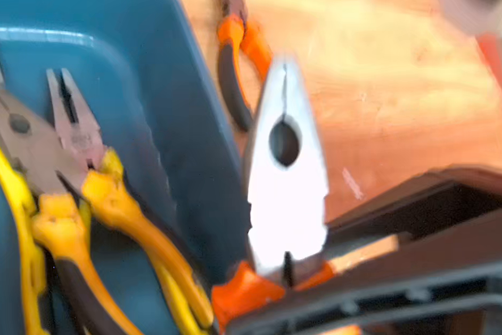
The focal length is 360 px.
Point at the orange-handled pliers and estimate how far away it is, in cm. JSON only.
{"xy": [239, 31], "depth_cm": 27.5}
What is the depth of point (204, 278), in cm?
18.1
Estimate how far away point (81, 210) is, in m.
0.169
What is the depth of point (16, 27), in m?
0.205
